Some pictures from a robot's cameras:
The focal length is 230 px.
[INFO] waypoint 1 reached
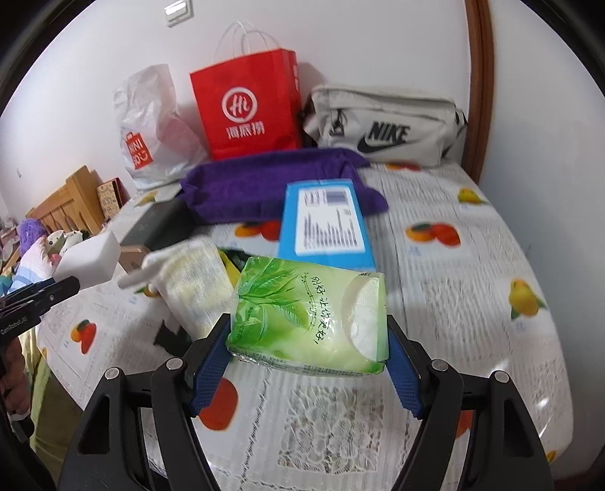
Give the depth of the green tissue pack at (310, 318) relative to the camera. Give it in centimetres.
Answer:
10.3 centimeters
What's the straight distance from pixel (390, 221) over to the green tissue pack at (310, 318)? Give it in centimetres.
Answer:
26.2 centimeters
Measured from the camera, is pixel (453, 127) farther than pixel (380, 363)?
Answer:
Yep
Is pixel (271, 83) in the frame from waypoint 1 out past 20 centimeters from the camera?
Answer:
Yep
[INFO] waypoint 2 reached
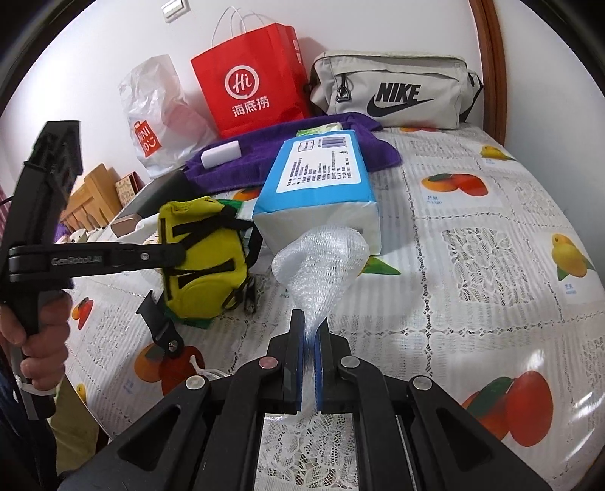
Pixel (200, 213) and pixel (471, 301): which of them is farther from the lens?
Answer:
Pixel (200, 213)
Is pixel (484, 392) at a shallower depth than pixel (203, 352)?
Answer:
Yep
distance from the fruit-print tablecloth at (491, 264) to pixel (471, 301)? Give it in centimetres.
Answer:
4.4 centimeters
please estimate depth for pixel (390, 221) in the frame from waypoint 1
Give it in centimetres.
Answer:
32.2 centimeters
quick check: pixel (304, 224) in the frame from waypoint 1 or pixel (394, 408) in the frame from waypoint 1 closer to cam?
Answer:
Pixel (394, 408) in the frame from waypoint 1
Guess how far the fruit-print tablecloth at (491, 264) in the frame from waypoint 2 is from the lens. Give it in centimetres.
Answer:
14.4 centimeters
